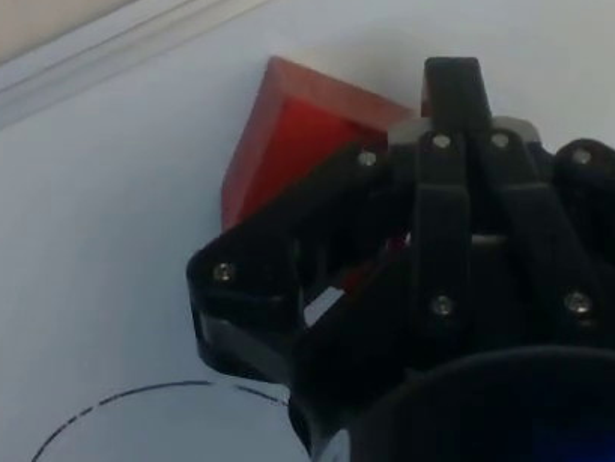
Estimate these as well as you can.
Estimate the distance that separates point (229, 179) and the cube located at (295, 122). Use a full sentence. As the crow flies, point (229, 179) to the cube located at (295, 122) is 4.5 centimeters.
Estimate the distance that separates point (400, 107) and point (176, 95). Use a full sentence. As the crow flies, point (400, 107) to point (176, 95) is 7.1 centimeters.
Estimate the distance that separates point (424, 414) and point (438, 410). Use a full sentence. As the crow flies, point (424, 414) to point (438, 410) is 0.2 centimeters.
Estimate the distance that separates point (56, 343) and point (257, 357). Use a full sentence. As the crow flies, point (56, 343) to point (257, 357) is 17.6 centimeters.
Please compare point (257, 357) and the cube located at (295, 122) and say which is nearer to the camera. Use a full sentence. Checking point (257, 357) against the cube located at (295, 122), the one with less depth is point (257, 357).
So which is further, point (424, 414) or point (176, 95)? Use a full sentence. Of the two, point (424, 414) and point (176, 95), the farther is point (176, 95).
Could you estimate how far point (438, 410) is from the camera? Use a full sentence. The camera sees point (438, 410) at a depth of 11.6 centimeters.
